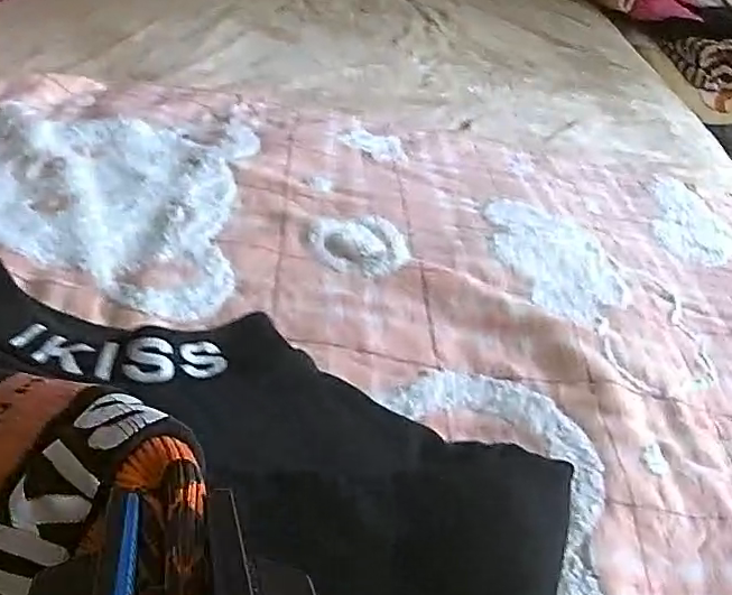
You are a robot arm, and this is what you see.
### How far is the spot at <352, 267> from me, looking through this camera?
384 mm

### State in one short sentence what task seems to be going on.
A piece of clothing seems to be being handled or folded on a bed.

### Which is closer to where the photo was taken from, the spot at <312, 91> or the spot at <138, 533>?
the spot at <138, 533>

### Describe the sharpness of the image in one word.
Blurry

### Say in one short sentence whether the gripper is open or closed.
It's hard to tell whether the gripper is open or closed, because only part of it shows at the bottom edge and cloth is bunched around it.

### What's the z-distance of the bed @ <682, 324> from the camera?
402 mm

